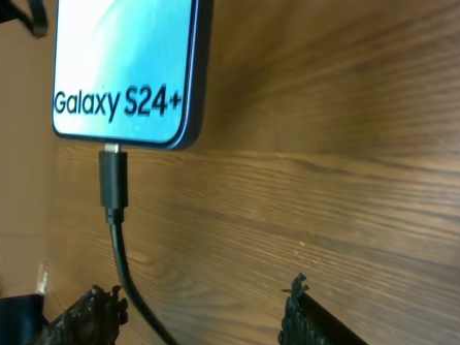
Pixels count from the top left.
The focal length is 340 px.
the phone depth along approach from the gripper tips: 40 millimeters
the phone sideways distance from gripper: left 22 millimeters
